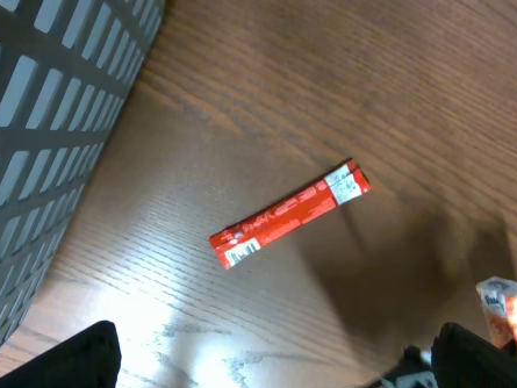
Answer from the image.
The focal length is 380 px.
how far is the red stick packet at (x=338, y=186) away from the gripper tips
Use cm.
27.5

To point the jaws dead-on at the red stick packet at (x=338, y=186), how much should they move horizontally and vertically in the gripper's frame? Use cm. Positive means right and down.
6.2, 6.6

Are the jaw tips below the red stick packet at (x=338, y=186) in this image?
yes

